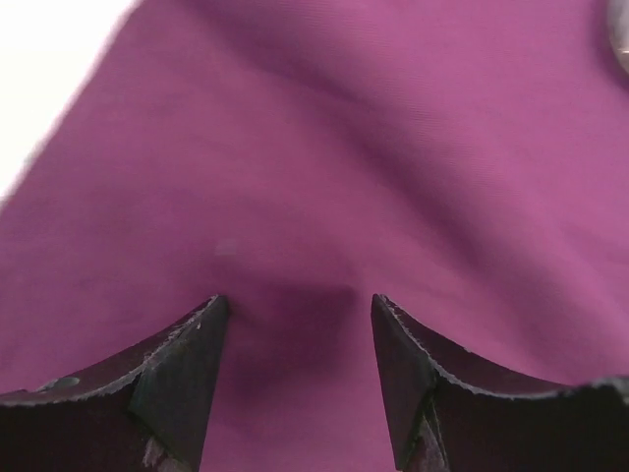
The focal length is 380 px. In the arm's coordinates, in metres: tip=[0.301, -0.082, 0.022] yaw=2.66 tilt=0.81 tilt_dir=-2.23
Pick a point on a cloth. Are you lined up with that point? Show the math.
Cloth: pixel (296, 159)
Going straight down, the gripper lands at: (297, 299)
Error right in the image ≈ -0.001 m
Error up in the image ≈ 0.055 m
Image right, in the arm's axes = (cos(yaw), sin(yaw)) = (cos(2.66), sin(2.66)) = (-0.886, 0.463)
Image up, in the arm's axes = (-sin(yaw), cos(yaw)) = (-0.463, -0.886)
Move = error right × image right + error up × image up = -0.001 × (-0.886, 0.463) + 0.055 × (-0.463, -0.886) = (-0.025, -0.049) m
Target = tip + move = (0.301, -0.082) + (-0.025, -0.049) = (0.276, -0.131) m
Length of the move = √((-0.025)² + (-0.049)²) = 0.055 m
Lined up (within 0.02 m)? 0.055 ≥ 0.02, so no
